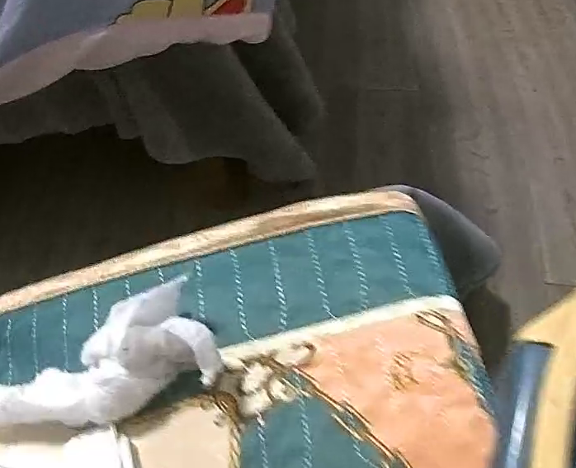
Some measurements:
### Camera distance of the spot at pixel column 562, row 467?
I'd estimate 143mm.

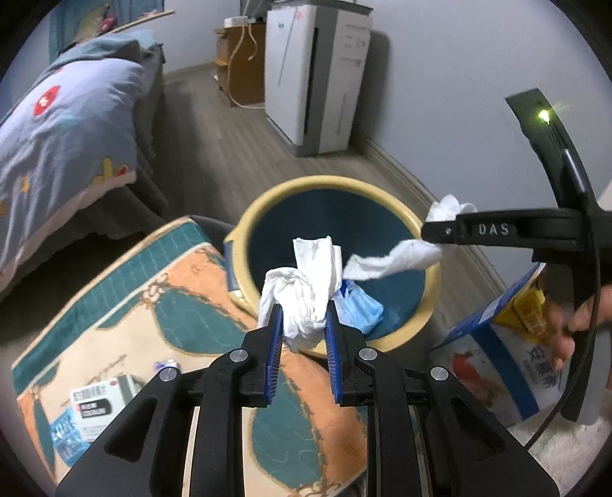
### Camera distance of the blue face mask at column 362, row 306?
I'd estimate 393mm.

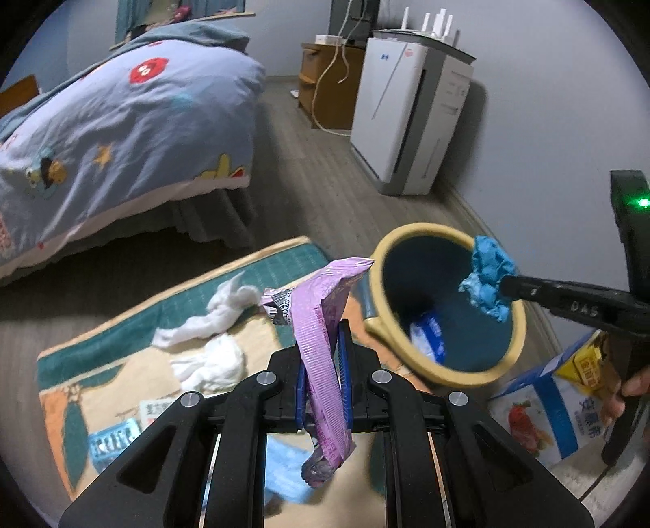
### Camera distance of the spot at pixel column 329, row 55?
I'd estimate 888mm.

